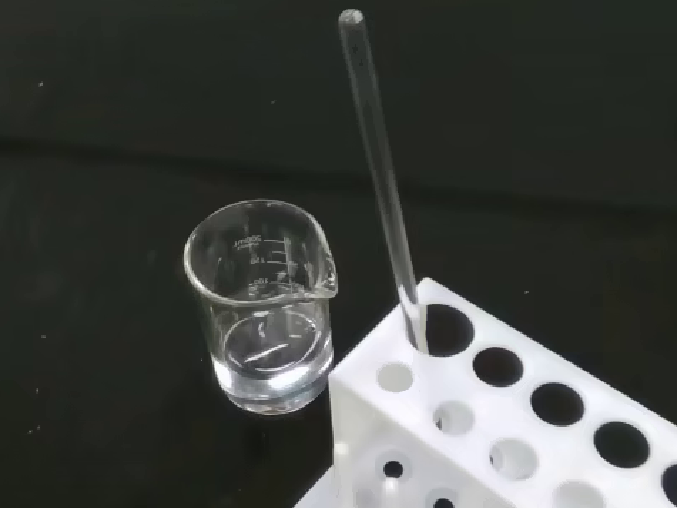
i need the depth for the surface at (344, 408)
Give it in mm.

390

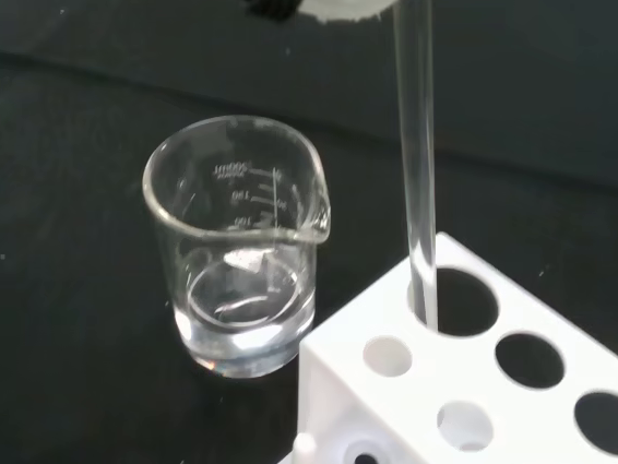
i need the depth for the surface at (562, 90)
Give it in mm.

455

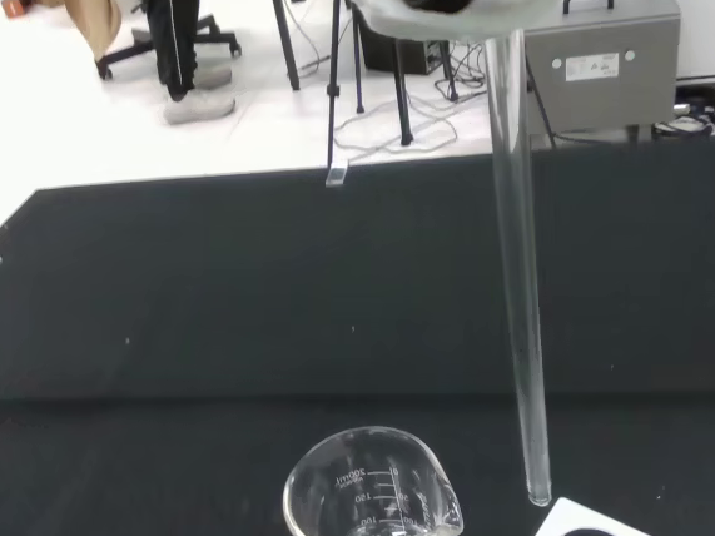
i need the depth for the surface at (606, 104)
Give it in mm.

2116

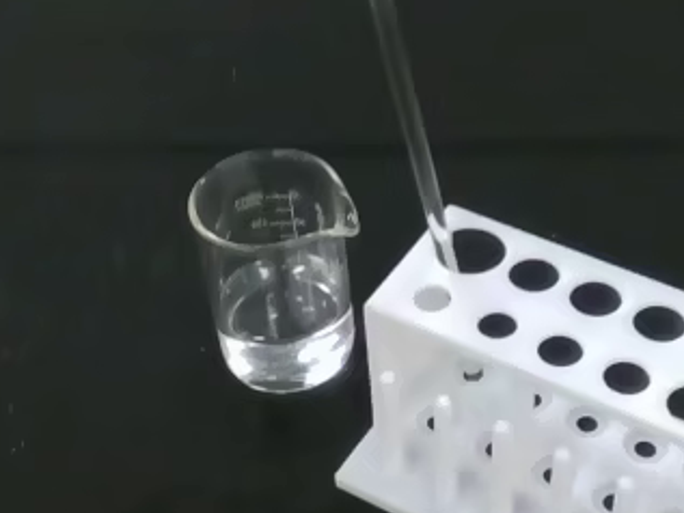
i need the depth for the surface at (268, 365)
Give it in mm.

618

